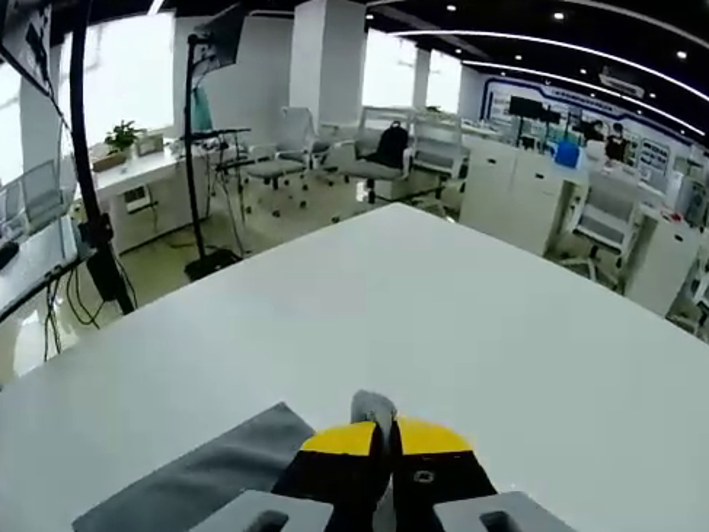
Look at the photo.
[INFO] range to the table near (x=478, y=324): 0.5 m
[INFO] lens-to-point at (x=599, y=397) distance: 0.3 m
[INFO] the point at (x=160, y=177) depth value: 1.6 m
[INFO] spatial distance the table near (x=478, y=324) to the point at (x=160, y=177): 1.9 m
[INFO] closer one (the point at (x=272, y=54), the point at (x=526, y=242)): the point at (x=526, y=242)
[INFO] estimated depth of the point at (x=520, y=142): 4.6 m
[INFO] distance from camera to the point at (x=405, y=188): 3.1 m
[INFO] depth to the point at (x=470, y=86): 5.6 m
